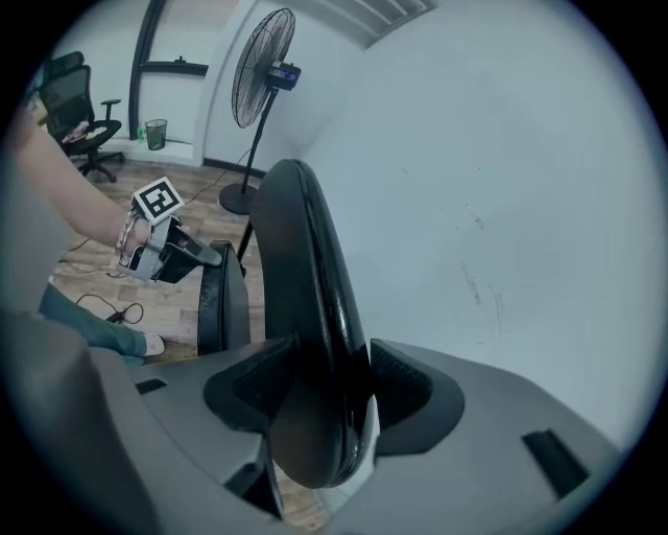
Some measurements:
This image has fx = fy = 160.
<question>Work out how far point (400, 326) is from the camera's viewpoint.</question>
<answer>roughly 38.8 centimeters</answer>
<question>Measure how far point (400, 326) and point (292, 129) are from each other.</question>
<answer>roughly 169.1 centimeters</answer>
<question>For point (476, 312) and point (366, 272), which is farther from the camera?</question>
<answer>point (366, 272)</answer>
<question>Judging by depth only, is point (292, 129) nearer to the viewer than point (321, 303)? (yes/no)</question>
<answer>no</answer>
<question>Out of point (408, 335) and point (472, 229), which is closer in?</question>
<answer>point (472, 229)</answer>
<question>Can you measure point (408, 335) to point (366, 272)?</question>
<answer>roughly 23.6 centimeters</answer>
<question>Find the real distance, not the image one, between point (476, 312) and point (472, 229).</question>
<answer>roughly 17.6 centimeters</answer>
